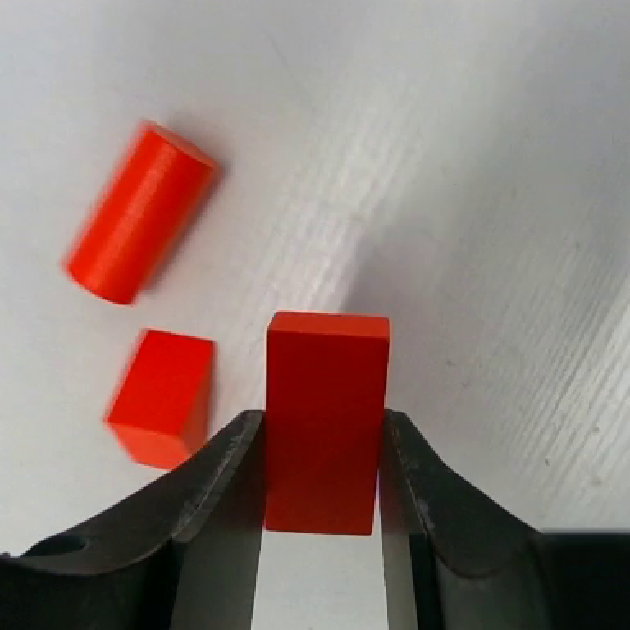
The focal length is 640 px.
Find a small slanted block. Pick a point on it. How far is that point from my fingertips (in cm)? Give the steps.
Where the fingertips would meet: pixel (324, 426), depth ≈ 14.9 cm
Small slanted block: pixel (159, 412), depth ≈ 20.1 cm
Forward = object depth - fingertip depth = 20.1 - 14.9 = 5.2 cm
Right of the fingertips ≈ -5.3 cm
Down from the fingertips ≈ 0.2 cm
Straight-line distance = √(forward² + right² + down²) = √(5.2² + (-5.3)² + 0.2²) = 7.4 cm
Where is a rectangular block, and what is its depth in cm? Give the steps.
Pixel: (327, 360)
Edges: (265, 420), (382, 427)
Size in pixels = √((382 - 265)² + (427 - 420)²) = 117 px
Actual size ≈ 2.5 cm
Distance from the camera = focal length · actual size / size in pixels = 640 · 2.5 / 117 = 13.7 cm
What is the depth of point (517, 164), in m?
0.192
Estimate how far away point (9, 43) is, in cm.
20.6
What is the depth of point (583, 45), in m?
0.183
